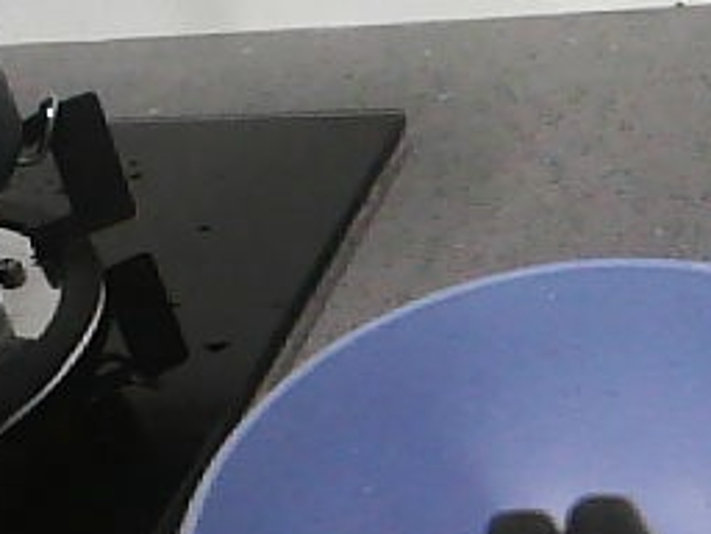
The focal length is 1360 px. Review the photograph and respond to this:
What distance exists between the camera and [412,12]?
0.650 meters

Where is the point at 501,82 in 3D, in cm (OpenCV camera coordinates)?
(6.1, -7.8, 57.0)

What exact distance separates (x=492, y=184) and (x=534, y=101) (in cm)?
6.5

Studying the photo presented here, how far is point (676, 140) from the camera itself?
0.499 m

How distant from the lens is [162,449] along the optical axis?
1.345 feet

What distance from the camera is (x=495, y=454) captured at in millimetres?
324

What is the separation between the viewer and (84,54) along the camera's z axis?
68.9cm

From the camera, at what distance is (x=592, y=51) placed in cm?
57.4

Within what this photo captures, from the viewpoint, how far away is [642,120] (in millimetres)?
518

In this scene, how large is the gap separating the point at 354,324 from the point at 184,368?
2.13 inches

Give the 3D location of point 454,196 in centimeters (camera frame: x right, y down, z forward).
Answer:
(3.6, -2.6, 50.3)

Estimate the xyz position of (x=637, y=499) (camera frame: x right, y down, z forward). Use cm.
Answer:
(6.7, 5.5, 31.9)

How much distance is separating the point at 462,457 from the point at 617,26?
0.321 m

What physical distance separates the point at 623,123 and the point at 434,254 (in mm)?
103

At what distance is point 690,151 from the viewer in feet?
1.610

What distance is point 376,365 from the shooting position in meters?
0.311

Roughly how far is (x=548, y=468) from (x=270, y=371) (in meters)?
0.133
